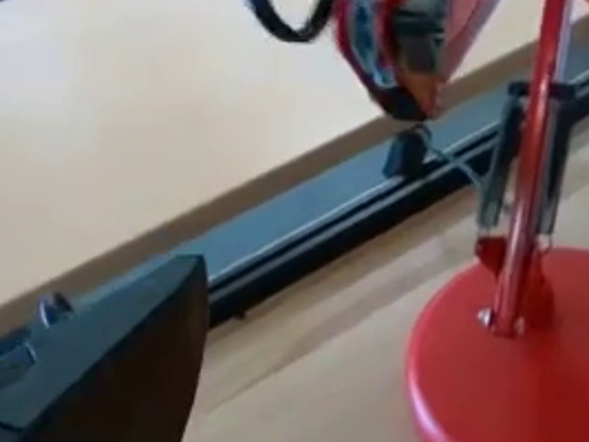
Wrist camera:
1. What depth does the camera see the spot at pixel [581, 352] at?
I'd estimate 33.3cm.
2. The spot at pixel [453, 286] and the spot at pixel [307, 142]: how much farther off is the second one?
About 19.8cm further away.
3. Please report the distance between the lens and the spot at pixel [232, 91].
68.0cm from the camera.
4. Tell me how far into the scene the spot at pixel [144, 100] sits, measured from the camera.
Estimated at 70.7cm.
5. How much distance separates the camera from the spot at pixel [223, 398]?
Close to 39.8cm.
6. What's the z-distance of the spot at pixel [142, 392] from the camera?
Somewhere near 8.3cm.
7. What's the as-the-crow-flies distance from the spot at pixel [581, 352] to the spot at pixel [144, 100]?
Just about 50.2cm.
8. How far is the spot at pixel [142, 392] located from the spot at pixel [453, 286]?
Close to 32.0cm.
